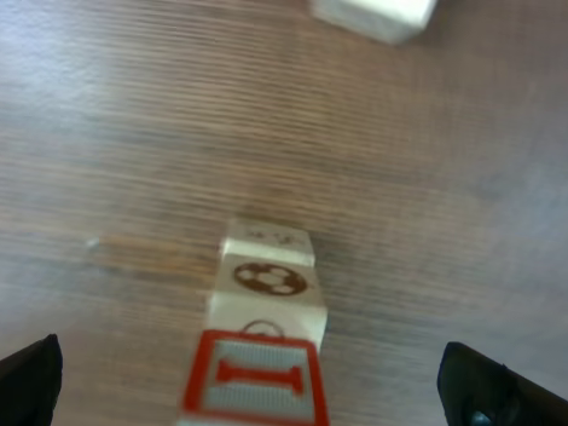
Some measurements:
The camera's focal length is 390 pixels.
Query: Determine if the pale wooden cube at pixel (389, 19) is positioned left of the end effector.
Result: no
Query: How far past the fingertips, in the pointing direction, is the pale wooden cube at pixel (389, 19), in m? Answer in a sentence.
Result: Along the gripper's pointing direction, the pale wooden cube at pixel (389, 19) lies ahead of the fingertips by 0.053 meters.
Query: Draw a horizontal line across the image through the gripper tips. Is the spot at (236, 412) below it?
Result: Yes.
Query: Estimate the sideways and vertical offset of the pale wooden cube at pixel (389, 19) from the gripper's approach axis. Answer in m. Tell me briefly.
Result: Shift 0.040 meters to the right and 0.076 meters up.
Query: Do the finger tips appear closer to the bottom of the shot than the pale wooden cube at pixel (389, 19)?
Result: Yes.
